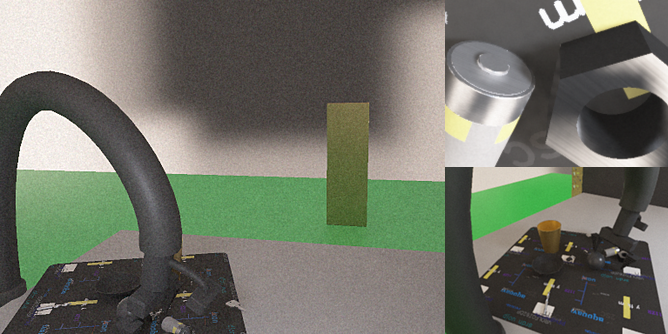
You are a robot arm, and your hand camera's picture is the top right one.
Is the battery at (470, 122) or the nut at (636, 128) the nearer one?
the battery
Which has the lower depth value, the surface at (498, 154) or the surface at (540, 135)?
the surface at (498, 154)
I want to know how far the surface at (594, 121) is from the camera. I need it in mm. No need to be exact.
109 mm
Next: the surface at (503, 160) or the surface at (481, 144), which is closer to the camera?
the surface at (481, 144)
